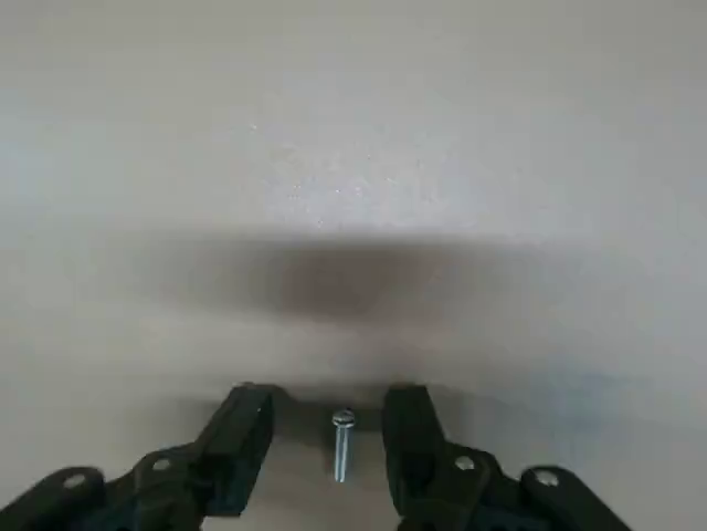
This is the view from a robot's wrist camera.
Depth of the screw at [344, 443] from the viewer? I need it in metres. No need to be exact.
Looking through the camera, the screw at [344, 443] is about 0.16 metres away.
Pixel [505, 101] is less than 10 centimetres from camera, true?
no
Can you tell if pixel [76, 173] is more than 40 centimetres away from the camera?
no
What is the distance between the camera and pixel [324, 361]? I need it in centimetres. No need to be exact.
From the viewpoint of this photo, pixel [324, 361] is 16 centimetres away.
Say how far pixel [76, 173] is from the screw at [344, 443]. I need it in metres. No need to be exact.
Straight-line distance, pixel [76, 173] to the screw at [344, 443]: 0.14 metres.
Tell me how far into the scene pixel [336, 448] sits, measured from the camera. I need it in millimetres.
The estimated depth of pixel [336, 448] from the camera is 164 millimetres.
